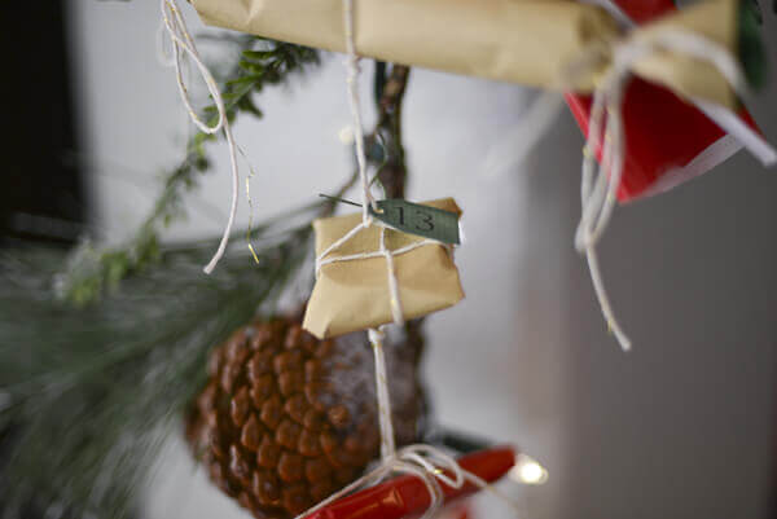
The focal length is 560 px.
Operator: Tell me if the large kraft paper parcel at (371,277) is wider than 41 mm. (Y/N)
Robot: Y
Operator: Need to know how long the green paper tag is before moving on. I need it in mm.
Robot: 42
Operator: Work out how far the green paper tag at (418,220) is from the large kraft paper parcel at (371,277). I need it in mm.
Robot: 35
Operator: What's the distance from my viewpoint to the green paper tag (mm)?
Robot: 261
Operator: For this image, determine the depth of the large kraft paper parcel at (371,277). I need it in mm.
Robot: 261
